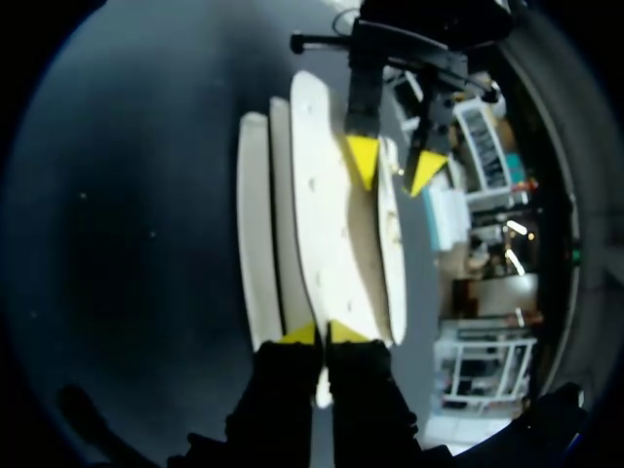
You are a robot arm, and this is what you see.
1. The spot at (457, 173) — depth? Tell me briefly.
From the lens, the spot at (457, 173) is about 87.0 in away.
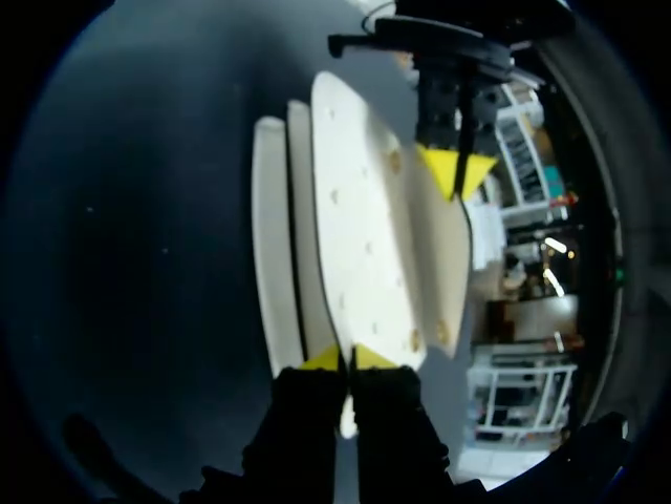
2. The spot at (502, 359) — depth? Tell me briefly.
From the lens, the spot at (502, 359) is about 97.1 in away.
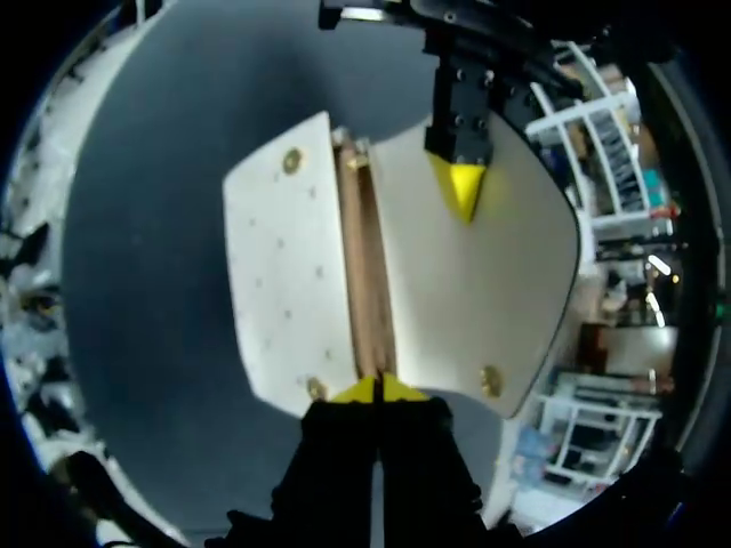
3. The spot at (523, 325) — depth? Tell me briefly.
From the lens, the spot at (523, 325) is about 4.0 in away.
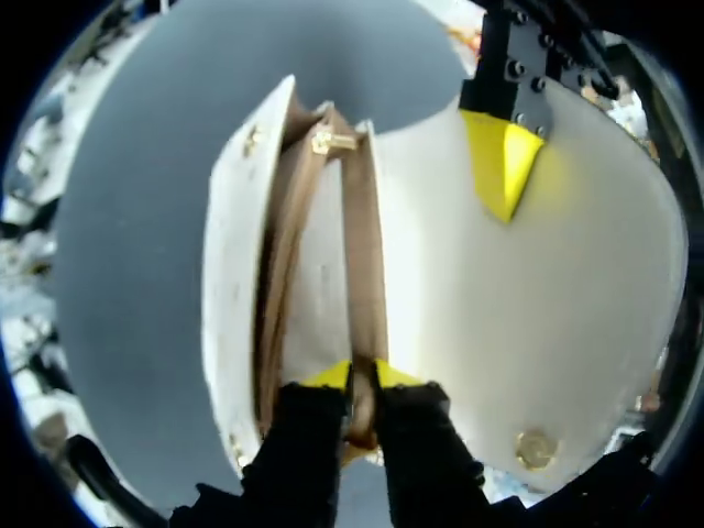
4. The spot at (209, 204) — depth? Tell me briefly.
From the lens, the spot at (209, 204) is about 6.8 in away.
